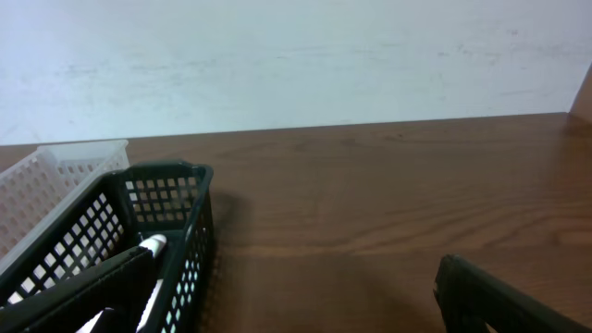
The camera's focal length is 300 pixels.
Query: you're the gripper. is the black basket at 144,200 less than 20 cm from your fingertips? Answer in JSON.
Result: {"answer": false}
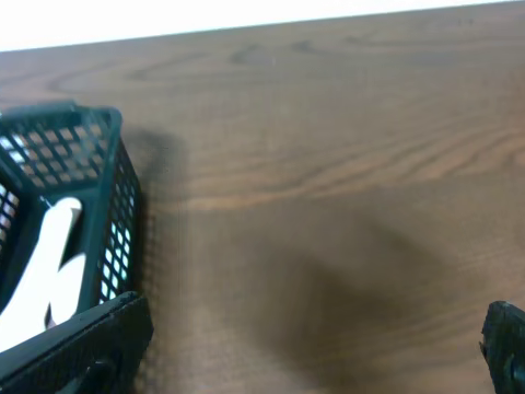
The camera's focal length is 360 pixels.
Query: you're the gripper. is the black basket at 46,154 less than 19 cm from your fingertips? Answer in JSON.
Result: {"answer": false}
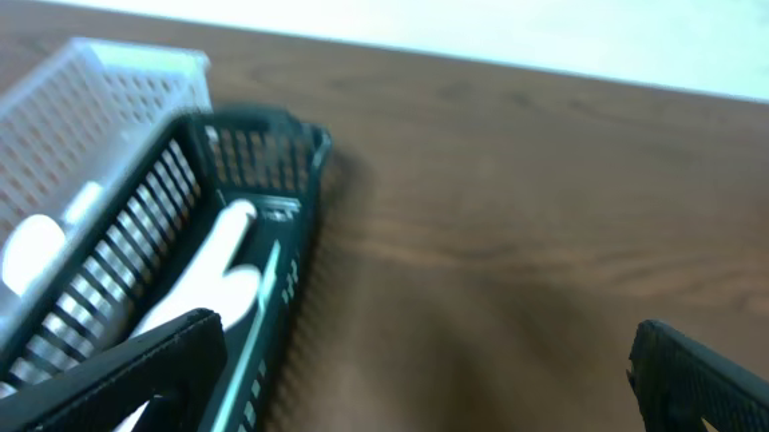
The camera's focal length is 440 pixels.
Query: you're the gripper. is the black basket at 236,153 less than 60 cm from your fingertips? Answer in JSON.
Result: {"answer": true}
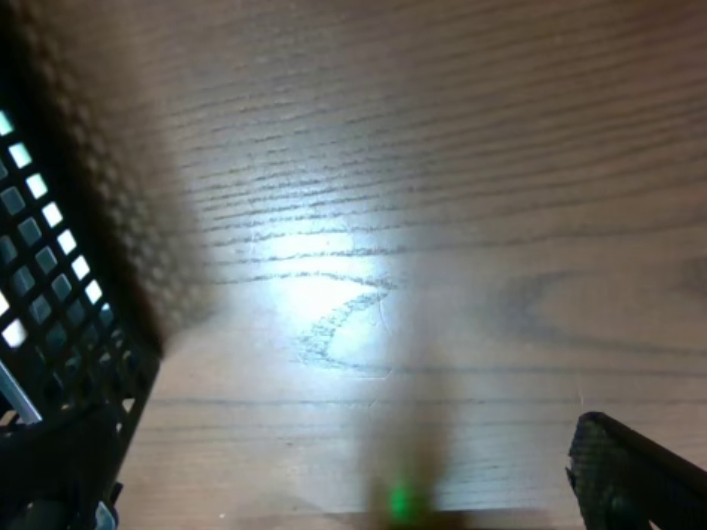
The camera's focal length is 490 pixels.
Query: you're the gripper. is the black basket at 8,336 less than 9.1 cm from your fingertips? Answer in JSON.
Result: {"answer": false}
